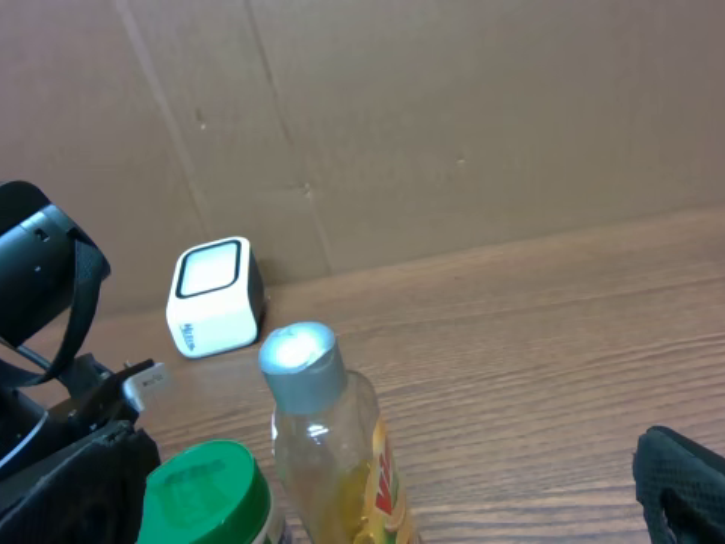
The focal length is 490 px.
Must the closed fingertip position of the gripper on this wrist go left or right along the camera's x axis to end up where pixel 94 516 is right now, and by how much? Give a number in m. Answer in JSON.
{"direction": "left", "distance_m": 0.052}

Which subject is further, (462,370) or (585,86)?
(585,86)

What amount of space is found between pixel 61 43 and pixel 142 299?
339 mm

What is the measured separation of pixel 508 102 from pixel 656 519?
0.526 meters

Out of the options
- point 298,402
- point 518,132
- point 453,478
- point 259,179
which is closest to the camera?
point 298,402

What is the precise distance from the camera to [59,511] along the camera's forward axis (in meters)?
0.076

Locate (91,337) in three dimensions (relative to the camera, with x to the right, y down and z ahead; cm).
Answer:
(-36.1, 8.8, 68.2)

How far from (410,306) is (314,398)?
13.81 inches

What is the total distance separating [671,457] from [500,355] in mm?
342

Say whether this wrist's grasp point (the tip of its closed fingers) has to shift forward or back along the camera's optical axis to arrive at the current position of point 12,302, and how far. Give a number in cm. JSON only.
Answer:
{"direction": "forward", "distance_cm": 14.4}

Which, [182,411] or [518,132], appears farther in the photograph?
[518,132]

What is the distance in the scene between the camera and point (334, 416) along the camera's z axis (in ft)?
0.639

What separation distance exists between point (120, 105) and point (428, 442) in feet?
1.756

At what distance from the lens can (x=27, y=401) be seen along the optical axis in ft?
0.854

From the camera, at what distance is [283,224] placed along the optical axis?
2.124ft

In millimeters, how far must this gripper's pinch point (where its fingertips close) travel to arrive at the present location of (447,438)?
270

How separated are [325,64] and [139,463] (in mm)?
529

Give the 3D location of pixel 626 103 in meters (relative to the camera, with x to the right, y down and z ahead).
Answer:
(0.295, -0.188, 0.521)

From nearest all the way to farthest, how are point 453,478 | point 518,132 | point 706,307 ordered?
point 453,478, point 706,307, point 518,132

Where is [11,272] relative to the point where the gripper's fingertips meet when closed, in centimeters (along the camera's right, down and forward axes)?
(-16.9, -3.4, 14.3)

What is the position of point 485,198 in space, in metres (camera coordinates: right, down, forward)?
(0.152, -0.090, 0.593)

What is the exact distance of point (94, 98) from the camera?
61.1cm

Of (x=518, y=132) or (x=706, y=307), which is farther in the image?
(x=518, y=132)

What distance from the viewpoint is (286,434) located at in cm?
19.7

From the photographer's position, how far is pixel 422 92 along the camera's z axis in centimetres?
54.9

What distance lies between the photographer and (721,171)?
1.763 ft

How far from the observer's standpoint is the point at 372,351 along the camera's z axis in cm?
47.2
